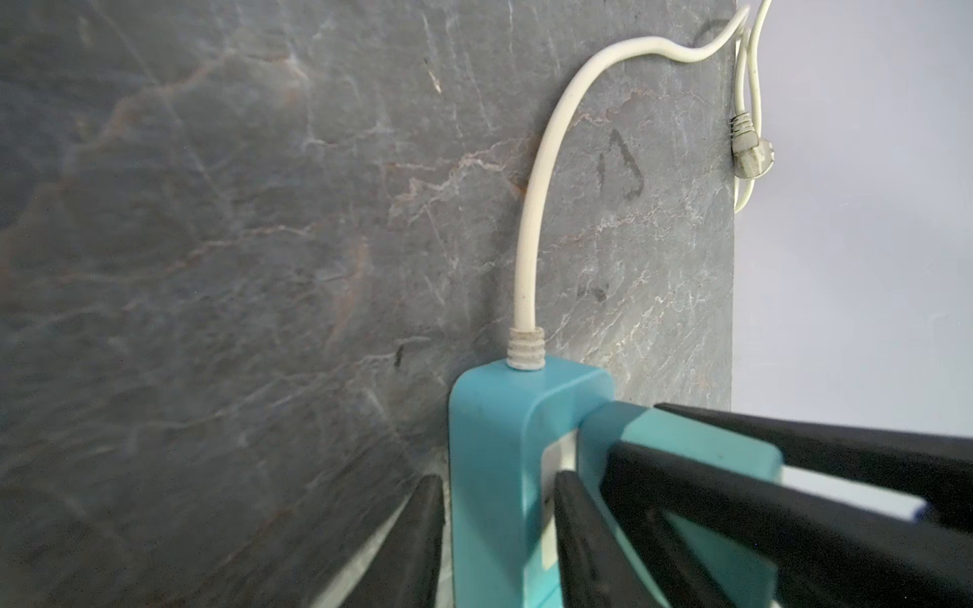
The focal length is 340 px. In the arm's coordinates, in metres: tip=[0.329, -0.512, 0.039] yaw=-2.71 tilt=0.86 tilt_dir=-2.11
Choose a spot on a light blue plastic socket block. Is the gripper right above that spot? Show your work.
Light blue plastic socket block: at (741, 571)
Spot straight below the gripper: (489, 495)
Offset right in the image ≈ 0.023 m
Offset up in the image ≈ -0.003 m
Image right, in the arm's axes = (cos(yaw), sin(yaw)) = (cos(-2.71), sin(-2.71)) = (-0.908, -0.418)
Image up, in the arm's axes = (-sin(yaw), cos(yaw)) = (0.418, -0.908)
Move = offset right × image right + offset up × image up = 0.023 × (-0.908, -0.418) + (-0.003) × (0.418, -0.908) = (-0.022, -0.007) m
Target = tip + move = (0.329, -0.512) + (-0.022, -0.007) = (0.307, -0.519) m
Length of the move = √((-0.022)² + (-0.007)²) = 0.023 m
Lined up (within 0.02 m)? 0.023 ≥ 0.02, so no
